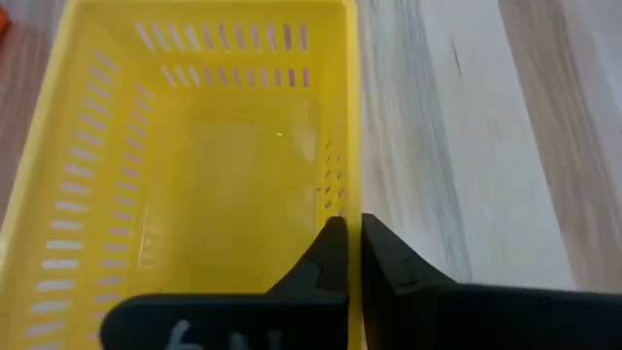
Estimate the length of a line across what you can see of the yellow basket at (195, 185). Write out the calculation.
Actual size ≈ 12.0 cm
Opposite edges: (17, 174), (360, 174)
Size in the image = 360 − 17 = 343 px
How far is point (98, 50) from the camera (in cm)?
13.9
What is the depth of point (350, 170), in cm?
10.4
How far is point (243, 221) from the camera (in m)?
0.17
